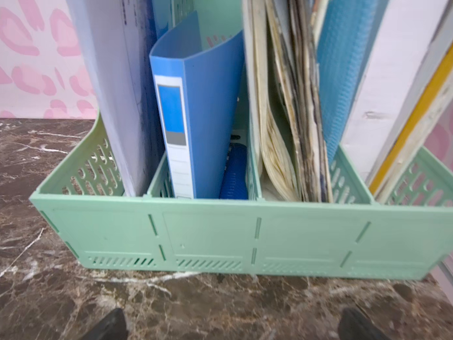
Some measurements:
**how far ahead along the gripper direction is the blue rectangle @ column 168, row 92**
approx. 0.074 meters

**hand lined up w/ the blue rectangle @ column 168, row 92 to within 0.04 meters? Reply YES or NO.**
NO

